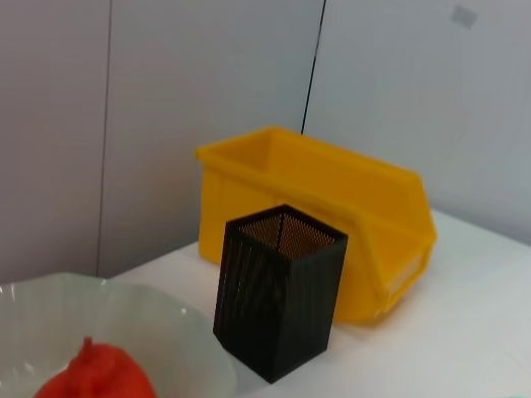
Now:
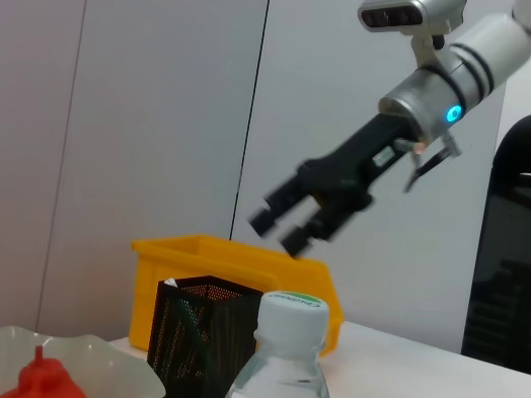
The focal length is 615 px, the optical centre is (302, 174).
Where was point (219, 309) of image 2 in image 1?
[297, 267]
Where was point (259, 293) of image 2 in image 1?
[344, 237]
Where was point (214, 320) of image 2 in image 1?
[291, 280]
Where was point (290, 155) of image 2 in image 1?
[378, 14]
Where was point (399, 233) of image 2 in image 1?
[505, 115]
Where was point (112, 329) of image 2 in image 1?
[182, 224]
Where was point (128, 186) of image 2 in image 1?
[189, 72]
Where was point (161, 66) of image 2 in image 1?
out of view
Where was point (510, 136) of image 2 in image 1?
out of view
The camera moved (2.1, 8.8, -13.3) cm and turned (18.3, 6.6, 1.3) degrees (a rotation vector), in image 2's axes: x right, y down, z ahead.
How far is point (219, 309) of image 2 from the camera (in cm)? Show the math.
In image 1: (297, 267)
Lens distortion: small
Without the rotation = (297, 267) rotated by (-18.3, -6.6, -1.3) degrees = (225, 489)
Parallax in y = 489 - 309 = 180 px
Pixels from centre = 489 - 174 = 315 px
Depth = (focal length * move down - pixels from centre * move ahead) / parallax = (615 * 8.8 - 315 * (-13.3)) / 180 = (5412 - (-4189.5)) / 180 = 9601.5 / 180 = 53.3 cm
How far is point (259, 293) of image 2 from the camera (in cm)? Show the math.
In image 1: (344, 237)
Lens distortion: small
Without the rotation = (344, 237) rotated by (-18.3, -6.6, -1.3) degrees = (277, 449)
Parallax in y = 449 - 293 = 156 px
Pixels from centre = 449 - 174 = 275 px
Depth = (focal length * move down - pixels from centre * move ahead) / parallax = (615 * 8.8 - 275 * (-13.3)) / 156 = (5412 - (-3657.5)) / 156 = 9069.5 / 156 = 58.1 cm
